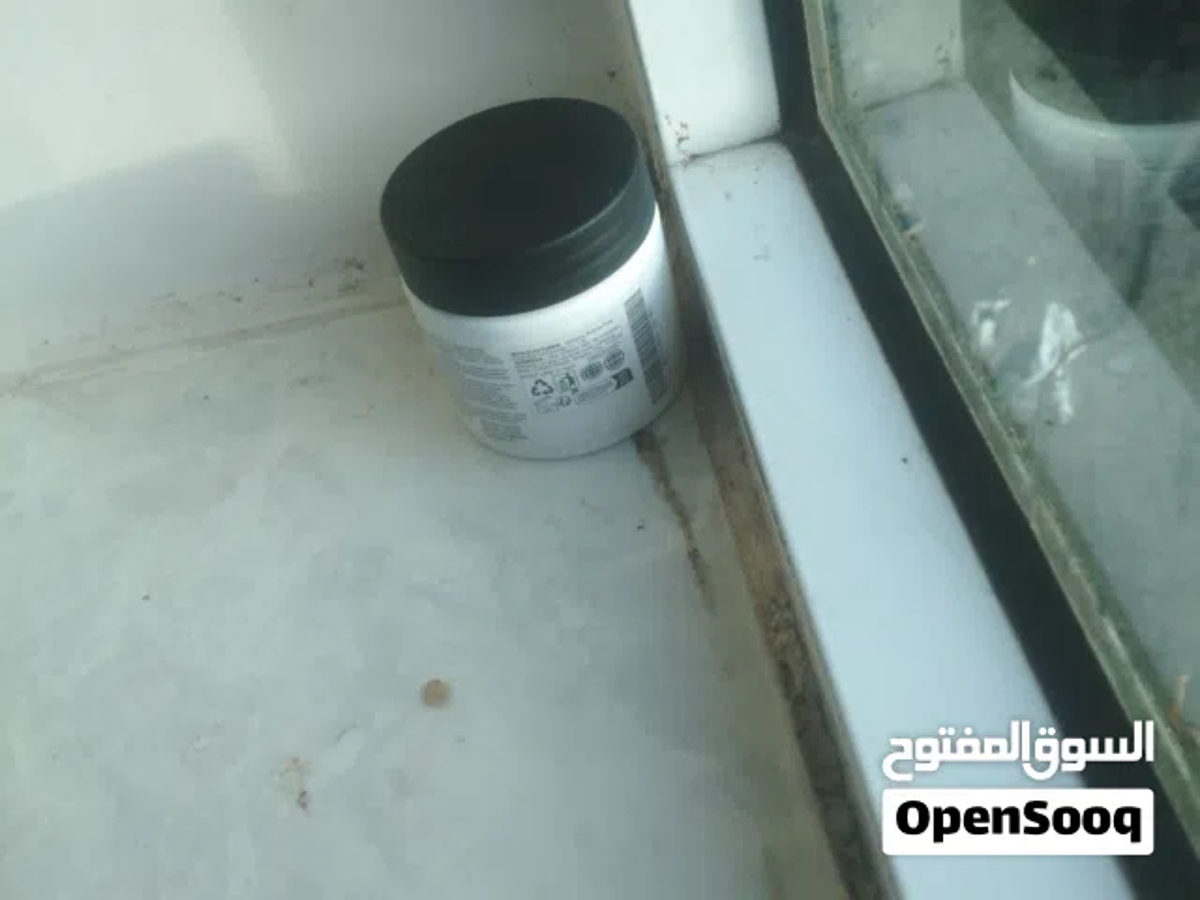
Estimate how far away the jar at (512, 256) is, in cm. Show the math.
Endpoints: (482, 110), (607, 447)
Physical size ≈ 9.1 cm
Apparent size = √((607 − 482)² + (447 − 110)²) = 359 px
Focal length ≈ 1200 px
Depth = focal length × physical size ÷ apparent size = 1200 × 9.1 ÷ 359 = 30.4 cm
